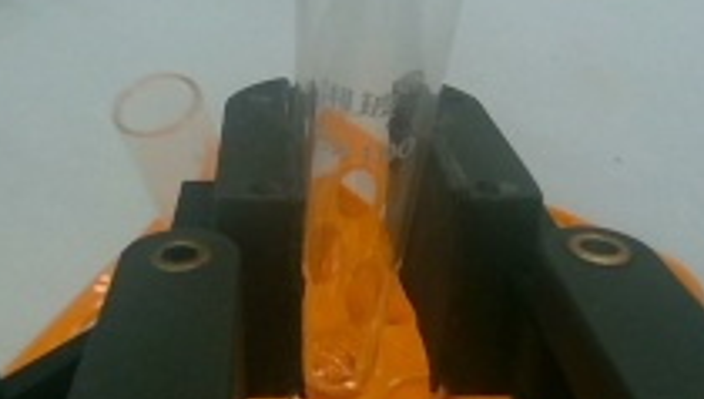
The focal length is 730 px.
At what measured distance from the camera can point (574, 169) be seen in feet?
0.84

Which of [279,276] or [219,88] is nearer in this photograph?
[279,276]

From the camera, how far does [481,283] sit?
80 mm

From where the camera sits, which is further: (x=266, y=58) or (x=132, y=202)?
(x=266, y=58)

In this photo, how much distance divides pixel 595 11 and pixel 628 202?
10.5 centimetres

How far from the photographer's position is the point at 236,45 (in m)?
0.31

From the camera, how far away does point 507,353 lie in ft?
0.28

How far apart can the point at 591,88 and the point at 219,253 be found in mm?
240

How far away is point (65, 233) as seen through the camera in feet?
0.81

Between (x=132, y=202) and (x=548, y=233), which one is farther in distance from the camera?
(x=132, y=202)

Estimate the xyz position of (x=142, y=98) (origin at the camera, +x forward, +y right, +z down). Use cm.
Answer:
(12.2, -3.6, -1.7)

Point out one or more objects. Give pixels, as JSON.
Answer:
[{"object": "clear glass test tube", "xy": [397, 1]}]

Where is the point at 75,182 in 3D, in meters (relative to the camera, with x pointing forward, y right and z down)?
(0.261, -0.102, -0.006)

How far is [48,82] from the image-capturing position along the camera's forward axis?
11.69 inches

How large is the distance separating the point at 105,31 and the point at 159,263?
27.6 centimetres

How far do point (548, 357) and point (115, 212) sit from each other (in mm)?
202

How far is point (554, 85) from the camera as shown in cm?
28.4

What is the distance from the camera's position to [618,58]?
29.2cm
